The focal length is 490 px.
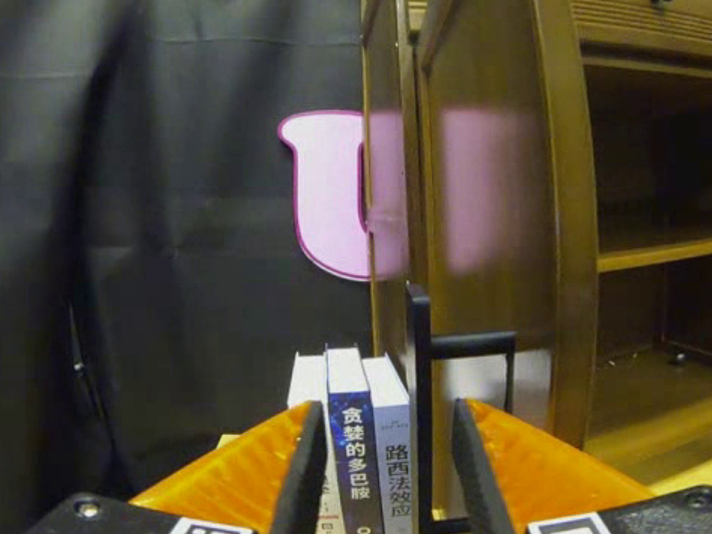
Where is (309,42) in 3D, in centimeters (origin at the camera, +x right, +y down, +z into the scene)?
(-8.2, -41.1, 70.4)

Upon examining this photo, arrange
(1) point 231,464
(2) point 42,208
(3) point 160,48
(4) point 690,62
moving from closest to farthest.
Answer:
(1) point 231,464, (4) point 690,62, (2) point 42,208, (3) point 160,48

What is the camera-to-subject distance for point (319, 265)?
0.769 metres

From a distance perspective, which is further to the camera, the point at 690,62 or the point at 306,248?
the point at 306,248

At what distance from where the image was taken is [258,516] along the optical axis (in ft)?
0.305

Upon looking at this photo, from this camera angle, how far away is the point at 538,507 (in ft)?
0.293

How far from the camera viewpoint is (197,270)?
0.726 metres

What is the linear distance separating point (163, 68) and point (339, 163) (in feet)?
1.097

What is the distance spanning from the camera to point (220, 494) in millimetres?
101

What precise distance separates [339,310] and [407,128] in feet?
1.549

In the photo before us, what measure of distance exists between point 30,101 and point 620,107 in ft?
2.560

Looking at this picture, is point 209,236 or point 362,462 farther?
point 209,236

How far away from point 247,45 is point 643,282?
0.848 meters

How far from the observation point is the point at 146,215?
2.148 ft

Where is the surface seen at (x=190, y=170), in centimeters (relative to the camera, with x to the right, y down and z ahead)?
(-25.7, -15.9, 69.5)

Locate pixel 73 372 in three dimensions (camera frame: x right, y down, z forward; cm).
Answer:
(-35.4, 16.7, 52.4)

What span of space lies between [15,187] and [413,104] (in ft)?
1.383

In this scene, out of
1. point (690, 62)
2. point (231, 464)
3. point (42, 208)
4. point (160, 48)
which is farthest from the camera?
point (160, 48)

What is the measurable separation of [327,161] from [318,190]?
0.177 ft

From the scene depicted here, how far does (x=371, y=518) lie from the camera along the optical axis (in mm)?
389

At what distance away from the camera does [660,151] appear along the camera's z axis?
728mm

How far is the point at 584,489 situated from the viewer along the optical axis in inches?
3.64

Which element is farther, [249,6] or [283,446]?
[249,6]
